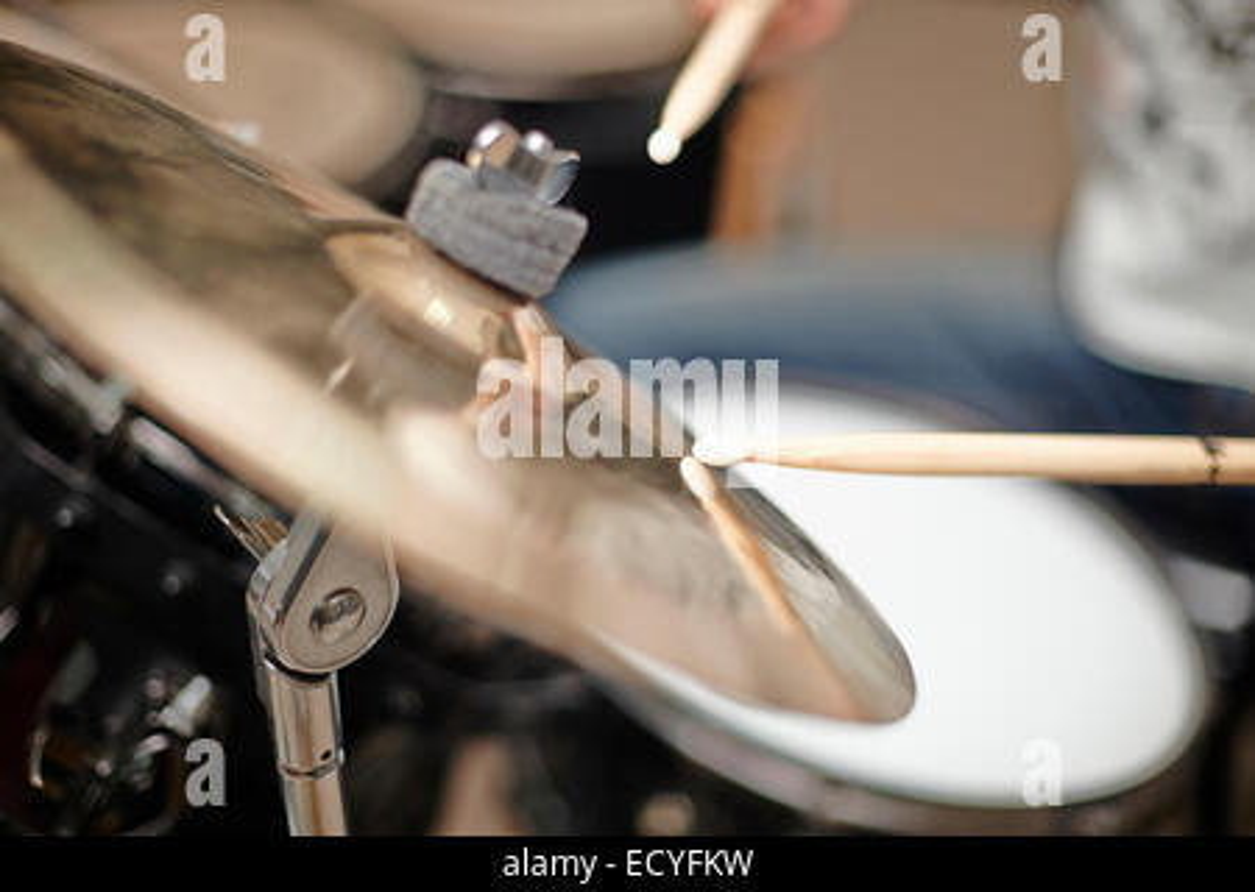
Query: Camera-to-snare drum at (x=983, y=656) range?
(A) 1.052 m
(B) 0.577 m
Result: A
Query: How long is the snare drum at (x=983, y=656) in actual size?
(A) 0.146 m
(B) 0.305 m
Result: B
